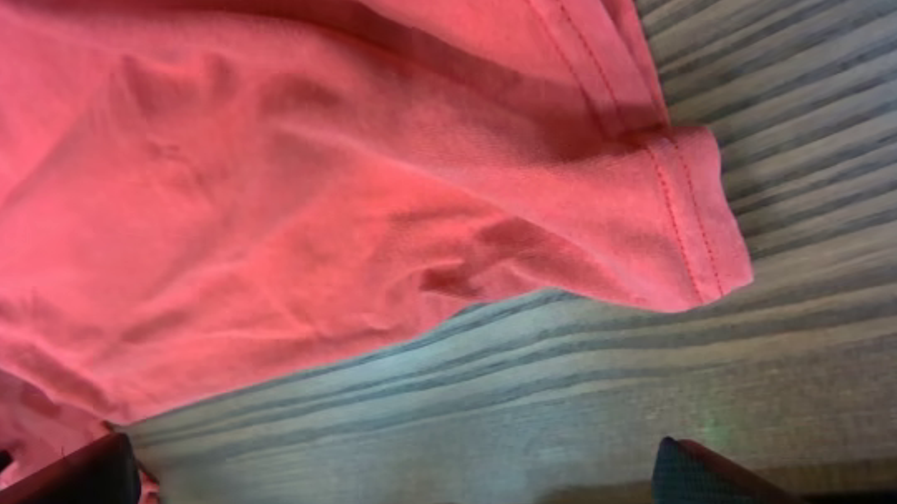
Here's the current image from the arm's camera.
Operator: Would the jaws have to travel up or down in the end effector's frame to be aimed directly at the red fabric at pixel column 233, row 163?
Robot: up
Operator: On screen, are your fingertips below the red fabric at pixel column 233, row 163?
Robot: yes
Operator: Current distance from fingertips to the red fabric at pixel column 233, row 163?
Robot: 14.1 cm
